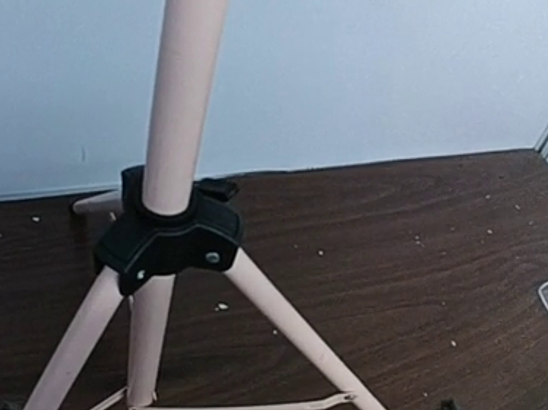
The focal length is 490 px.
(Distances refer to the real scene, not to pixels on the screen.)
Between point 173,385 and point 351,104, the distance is 40.2 centimetres.
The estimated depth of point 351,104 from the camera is 61.1 centimetres.
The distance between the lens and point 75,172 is 51.0 centimetres.
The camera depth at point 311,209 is 59.0 centimetres.
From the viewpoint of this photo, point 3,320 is 37.6 centimetres away.
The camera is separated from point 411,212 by 63.7 centimetres.
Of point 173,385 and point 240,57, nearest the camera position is point 173,385.
